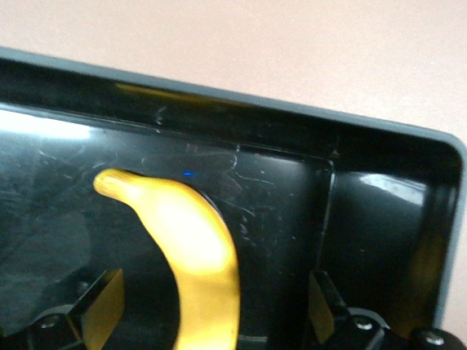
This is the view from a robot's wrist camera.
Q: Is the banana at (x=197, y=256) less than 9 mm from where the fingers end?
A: no
